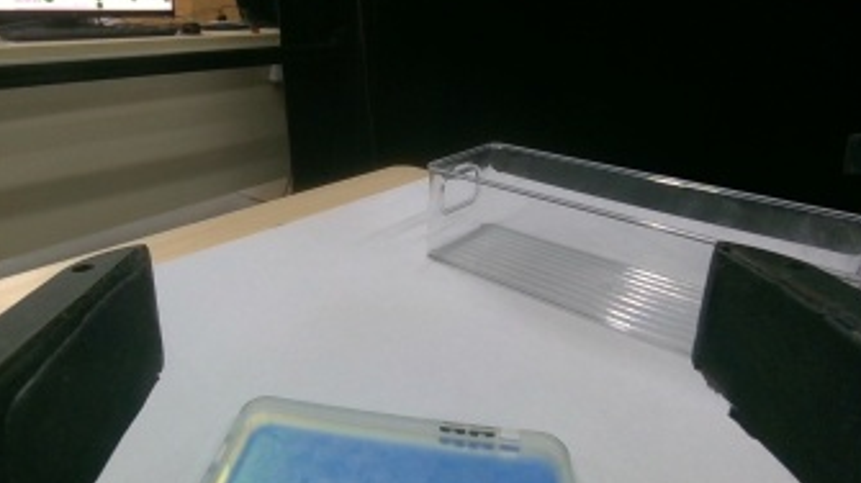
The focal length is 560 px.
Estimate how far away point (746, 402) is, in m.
0.081
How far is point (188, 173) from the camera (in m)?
1.649
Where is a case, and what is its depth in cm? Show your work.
Pixel: (327, 471)
Edge pixels: (212, 467), (569, 467)
Apparent size = 569 - 212 = 357 px
Physical size ≈ 15.1 cm
Distance = focal length · physical size / apparent size = 560 · 15.1 / 357 = 23.7 cm
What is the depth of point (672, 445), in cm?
25.1
